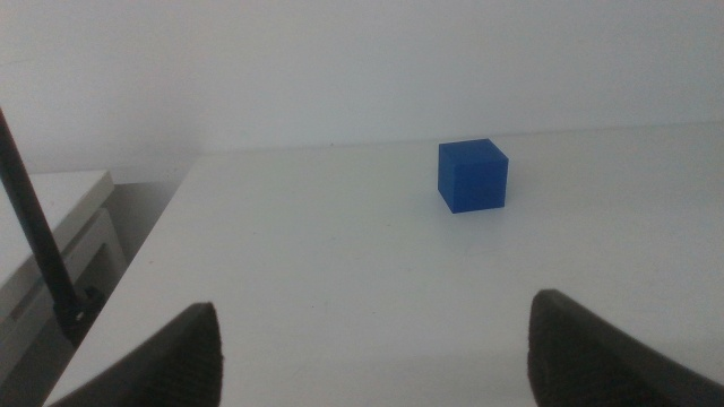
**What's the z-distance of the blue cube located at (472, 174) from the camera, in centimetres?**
Approximately 46.5 centimeters.

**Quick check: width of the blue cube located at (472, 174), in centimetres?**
Best guess: 6.4 centimeters.

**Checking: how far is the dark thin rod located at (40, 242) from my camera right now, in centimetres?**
It's roughly 45.0 centimeters from the lens.

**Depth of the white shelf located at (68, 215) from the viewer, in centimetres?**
Close to 53.5 centimeters.

